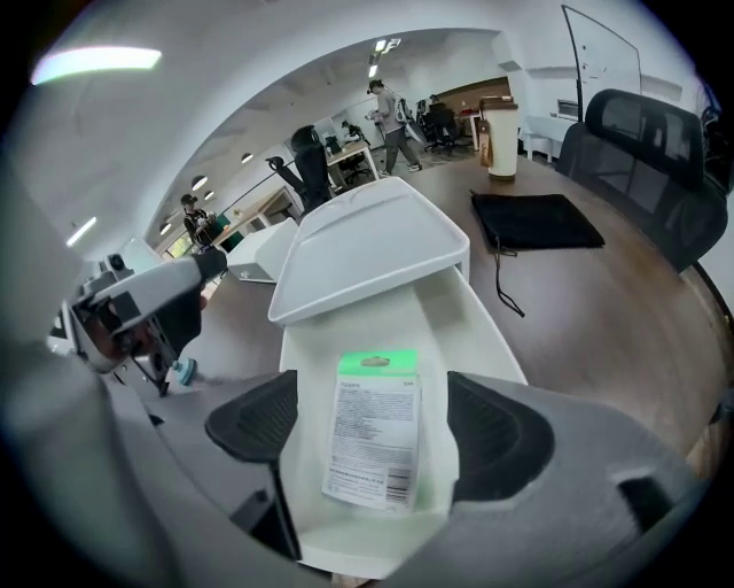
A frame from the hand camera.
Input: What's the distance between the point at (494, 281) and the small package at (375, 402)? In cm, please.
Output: 18.5 cm
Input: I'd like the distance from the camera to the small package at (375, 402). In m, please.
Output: 0.121 m
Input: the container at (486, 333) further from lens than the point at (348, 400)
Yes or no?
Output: No
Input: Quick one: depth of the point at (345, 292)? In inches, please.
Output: 5.2 in
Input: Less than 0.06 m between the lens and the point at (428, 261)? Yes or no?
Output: No
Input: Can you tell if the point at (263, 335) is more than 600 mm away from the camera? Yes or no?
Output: No
